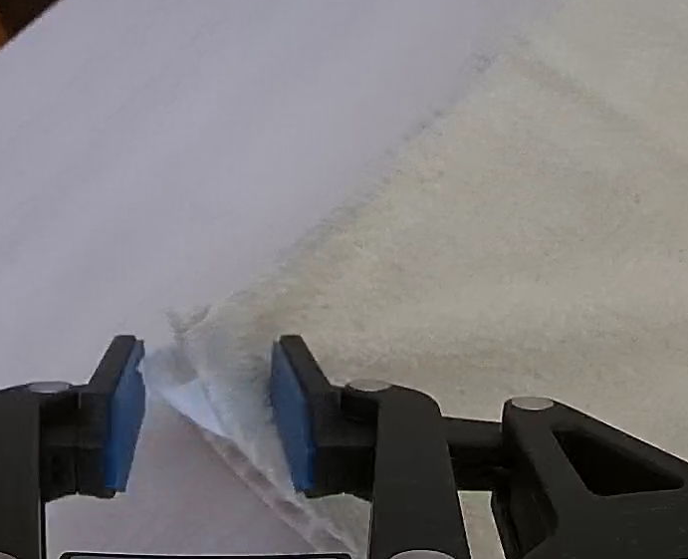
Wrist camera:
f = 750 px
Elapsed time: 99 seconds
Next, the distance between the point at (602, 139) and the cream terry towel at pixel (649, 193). 0.9 in
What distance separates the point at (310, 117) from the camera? 8.9 in
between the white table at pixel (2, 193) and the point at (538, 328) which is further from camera The white table at pixel (2, 193)
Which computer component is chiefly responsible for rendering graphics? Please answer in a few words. The graphics processing unit (GPU)
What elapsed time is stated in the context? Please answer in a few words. 99 seconds
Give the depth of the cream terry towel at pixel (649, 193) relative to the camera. 8.0 in
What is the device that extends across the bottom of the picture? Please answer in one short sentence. It is a gripper with two jaws.
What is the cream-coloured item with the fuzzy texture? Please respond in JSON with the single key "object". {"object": "towel"}
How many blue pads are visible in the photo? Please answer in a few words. Two blue pads
